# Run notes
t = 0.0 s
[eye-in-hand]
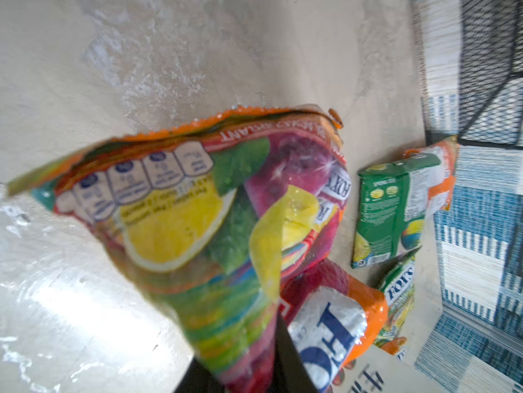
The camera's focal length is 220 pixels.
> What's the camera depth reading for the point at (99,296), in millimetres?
150
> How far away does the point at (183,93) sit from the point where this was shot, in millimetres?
151
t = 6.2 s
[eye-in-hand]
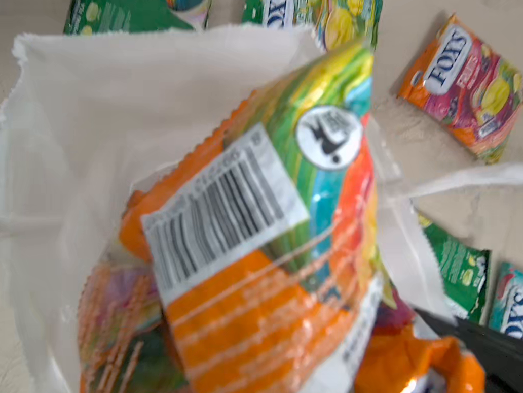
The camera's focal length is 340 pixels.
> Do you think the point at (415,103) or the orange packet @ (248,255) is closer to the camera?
orange packet @ (248,255)
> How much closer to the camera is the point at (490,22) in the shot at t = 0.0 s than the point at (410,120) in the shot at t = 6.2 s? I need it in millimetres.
164
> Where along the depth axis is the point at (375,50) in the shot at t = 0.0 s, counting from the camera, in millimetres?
261
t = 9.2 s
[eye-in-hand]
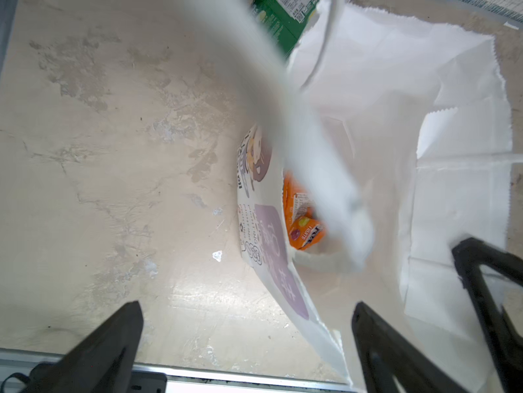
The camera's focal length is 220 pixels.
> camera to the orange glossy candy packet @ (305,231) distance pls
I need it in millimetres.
323
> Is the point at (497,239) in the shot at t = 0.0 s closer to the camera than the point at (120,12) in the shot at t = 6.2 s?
No.
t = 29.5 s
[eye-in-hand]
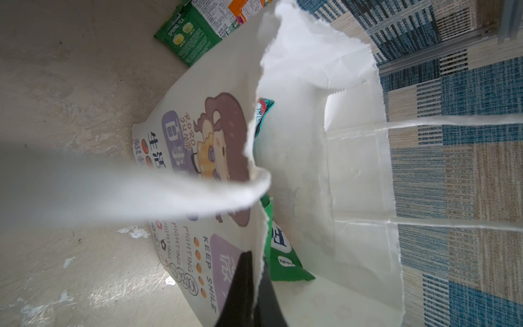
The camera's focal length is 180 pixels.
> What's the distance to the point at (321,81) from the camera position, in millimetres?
177
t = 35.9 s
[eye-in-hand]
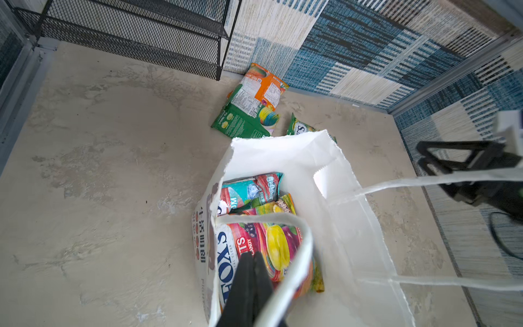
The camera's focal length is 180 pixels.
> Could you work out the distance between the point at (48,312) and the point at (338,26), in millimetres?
780
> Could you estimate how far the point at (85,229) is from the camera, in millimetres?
305
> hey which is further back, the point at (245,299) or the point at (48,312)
point at (48,312)
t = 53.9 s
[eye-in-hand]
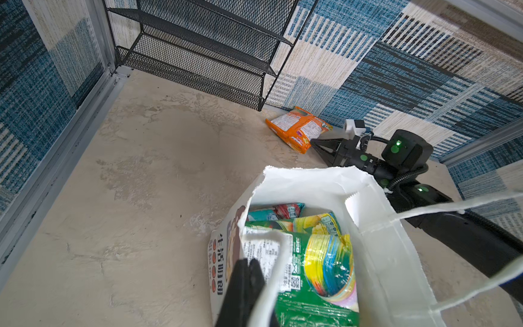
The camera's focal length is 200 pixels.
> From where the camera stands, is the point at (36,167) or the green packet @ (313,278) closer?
green packet @ (313,278)
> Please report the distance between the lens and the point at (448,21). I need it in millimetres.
464
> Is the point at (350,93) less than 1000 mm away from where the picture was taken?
Yes.
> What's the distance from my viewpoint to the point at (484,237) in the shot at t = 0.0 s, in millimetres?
525
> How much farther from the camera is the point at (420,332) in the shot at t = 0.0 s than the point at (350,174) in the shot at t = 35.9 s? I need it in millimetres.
463
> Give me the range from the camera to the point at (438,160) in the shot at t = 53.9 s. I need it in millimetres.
836
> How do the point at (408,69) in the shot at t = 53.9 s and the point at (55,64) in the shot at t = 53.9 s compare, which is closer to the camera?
point at (55,64) in the shot at t = 53.9 s
